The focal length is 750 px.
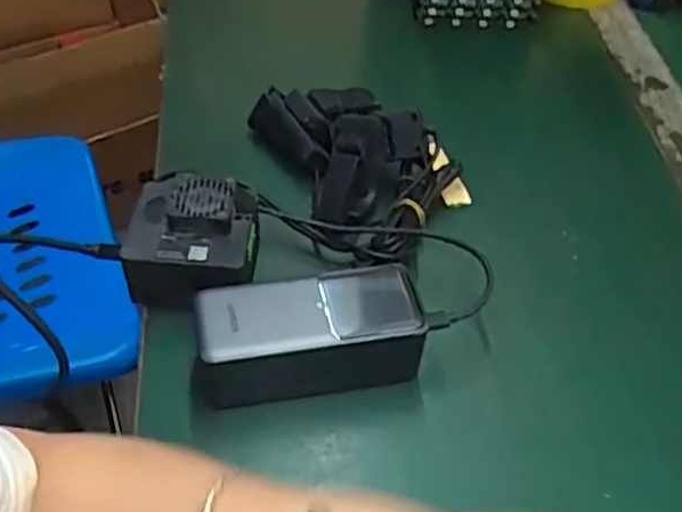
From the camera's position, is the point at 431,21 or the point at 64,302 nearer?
the point at 431,21

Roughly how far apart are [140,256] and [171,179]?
0.212ft

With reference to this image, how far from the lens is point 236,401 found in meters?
0.426

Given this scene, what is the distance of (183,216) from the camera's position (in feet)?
1.525

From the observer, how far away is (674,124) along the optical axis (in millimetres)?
630

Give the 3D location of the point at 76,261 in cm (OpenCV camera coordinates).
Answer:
(-32.4, 0.8, 90.5)

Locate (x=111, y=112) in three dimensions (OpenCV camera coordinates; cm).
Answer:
(-42.2, -25.9, 138.0)

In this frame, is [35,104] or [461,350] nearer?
[461,350]

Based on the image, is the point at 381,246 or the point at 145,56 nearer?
the point at 381,246

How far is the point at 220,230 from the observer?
1.505 ft

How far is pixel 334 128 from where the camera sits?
0.556 m

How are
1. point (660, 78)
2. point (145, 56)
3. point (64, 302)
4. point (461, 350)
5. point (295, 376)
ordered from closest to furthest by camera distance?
point (295, 376) → point (461, 350) → point (660, 78) → point (64, 302) → point (145, 56)

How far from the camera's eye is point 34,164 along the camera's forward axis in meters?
1.019

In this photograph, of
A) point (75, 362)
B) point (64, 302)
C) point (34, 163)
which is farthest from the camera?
point (34, 163)

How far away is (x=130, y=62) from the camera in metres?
1.280

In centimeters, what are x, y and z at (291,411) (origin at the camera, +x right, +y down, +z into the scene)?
(-3.0, 9.4, 44.4)

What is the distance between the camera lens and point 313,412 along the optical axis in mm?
449

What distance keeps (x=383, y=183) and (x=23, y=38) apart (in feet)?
4.457

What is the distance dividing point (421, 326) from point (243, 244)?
122 millimetres

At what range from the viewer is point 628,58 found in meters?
0.692

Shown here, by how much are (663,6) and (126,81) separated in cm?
88.6

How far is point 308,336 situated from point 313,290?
0.031 meters

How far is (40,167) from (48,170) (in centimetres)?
1.1
